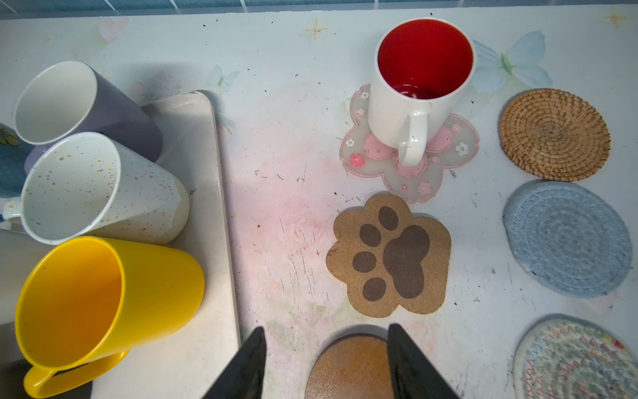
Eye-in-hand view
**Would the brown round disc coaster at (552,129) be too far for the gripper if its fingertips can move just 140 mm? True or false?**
True

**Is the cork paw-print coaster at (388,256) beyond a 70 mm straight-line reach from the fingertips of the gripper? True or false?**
True

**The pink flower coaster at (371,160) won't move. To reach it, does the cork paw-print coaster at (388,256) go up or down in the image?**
Up

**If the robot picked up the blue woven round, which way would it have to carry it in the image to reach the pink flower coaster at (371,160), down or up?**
Up

